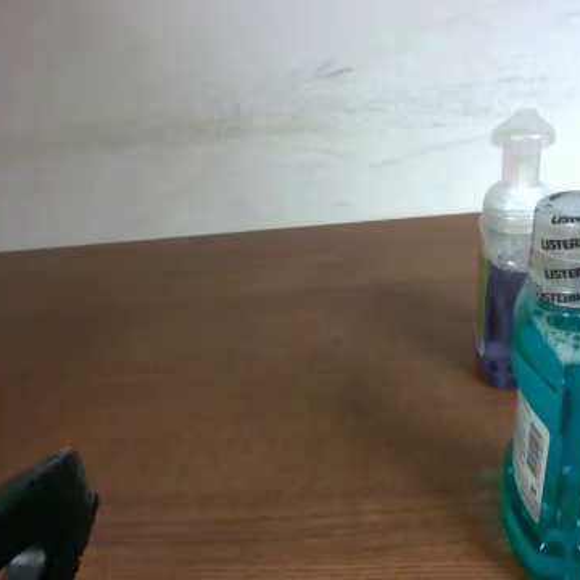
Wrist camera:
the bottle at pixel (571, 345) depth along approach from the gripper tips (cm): 8.6
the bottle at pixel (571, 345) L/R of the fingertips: right
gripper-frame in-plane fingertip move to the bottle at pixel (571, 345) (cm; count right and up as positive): 8.1, -2.6
